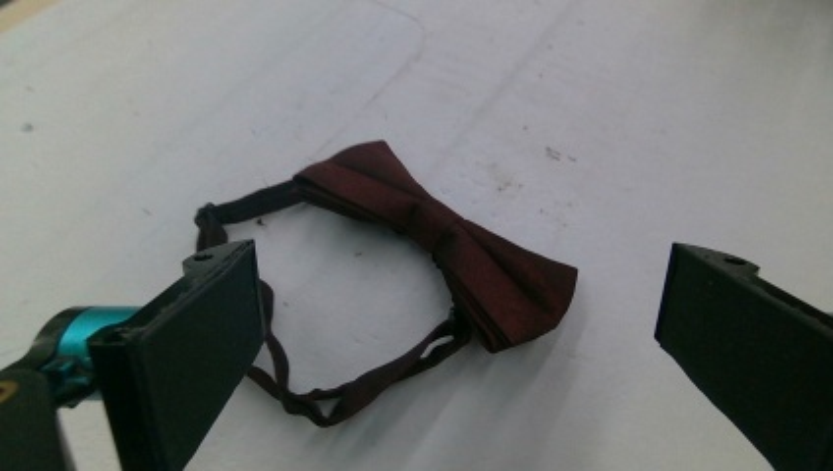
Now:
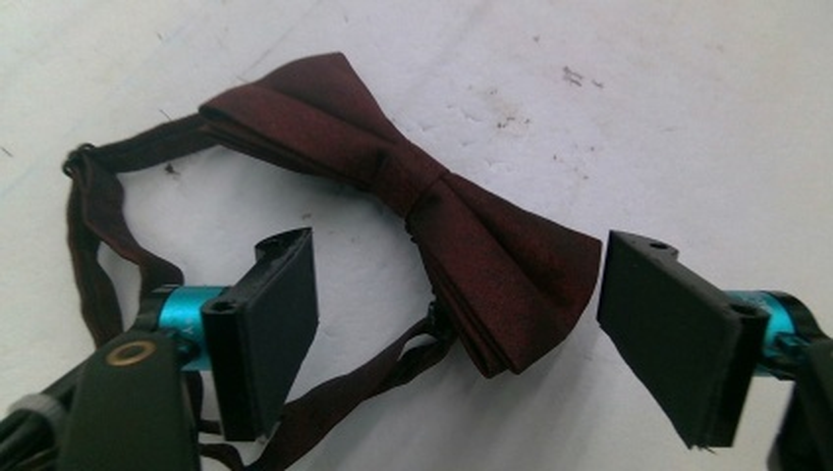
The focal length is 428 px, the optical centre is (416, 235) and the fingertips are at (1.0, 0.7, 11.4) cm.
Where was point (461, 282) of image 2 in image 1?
[471, 287]
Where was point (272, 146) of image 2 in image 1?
[340, 201]
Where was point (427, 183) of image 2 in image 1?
[447, 225]
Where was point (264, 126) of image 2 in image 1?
[335, 188]
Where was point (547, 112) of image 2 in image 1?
[534, 179]
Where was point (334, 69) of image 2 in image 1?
[379, 151]
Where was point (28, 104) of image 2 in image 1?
[162, 179]
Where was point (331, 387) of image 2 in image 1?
[372, 375]
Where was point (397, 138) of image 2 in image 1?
[425, 196]
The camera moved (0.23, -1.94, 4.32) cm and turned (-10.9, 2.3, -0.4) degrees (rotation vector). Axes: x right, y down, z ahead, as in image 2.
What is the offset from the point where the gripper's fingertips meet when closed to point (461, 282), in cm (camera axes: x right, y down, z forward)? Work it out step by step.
In image 1: (471, 287)
Lens distortion: small
Corrected for the turn = (471, 287) rotated by (10.9, -2.3, 0.4) degrees = (453, 206)
Parallax in y = 206 - 282 = -76 px
Pixels from centre = 206 - 235 = -29 px
Depth = (focal length × move down - pixels from centre × move ahead) / parallax = (428 × (-1.94) - (-29) × 4.32) / (-76) = (-830.32 - (-125.28)) / (-76) = -705.04 / (-76) = 9.3 cm
Right of the camera = (x - centre x) × depth / focal length = (461 - 416) × 9.3 / 428 = 1.0 cm
Down from the camera = (y - centre y) × depth / focal length = (282 - 235) × 9.3 / 428 = 1.0 cm
Offset = (right, down, depth) - fingertips = (1.0, 1.0, 9.3) - (1.0, 0.7, 11.4) = (0.0, 0.3, -2.1) cm
Between the fingers? yes
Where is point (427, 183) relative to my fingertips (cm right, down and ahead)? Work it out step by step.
In image 1: (447, 225)
Lens distortion: small
Corrected for the turn = (447, 225) rotated by (10.9, -2.3, 0.4) degrees = (431, 142)
Parallax in y = 142 - 183 = -41 px
Pixels from centre = 142 - 235 = -93 px
Depth = (focal length × move down - pixels from centre × move ahead) / parallax = (428 × (-1.94) - (-93) × 4.32) / (-41) = (-830.32 - (-401.76)) / (-41) = -428.56 / (-41) = 10.5 cm
Right of the camera = (x - centre x) × depth / focal length = (427 - 416) × 10.5 / 428 = 0.3 cm
Down from the camera = (y - centre y) × depth / focal length = (183 - 235) × 10.5 / 428 = -1.3 cm
Offset = (right, down, depth) - fingertips = (0.3, -1.3, 10.5) - (1.0, 0.7, 11.4) = (-0.7, -2.0, -0.9) cm
Between the fingers? no
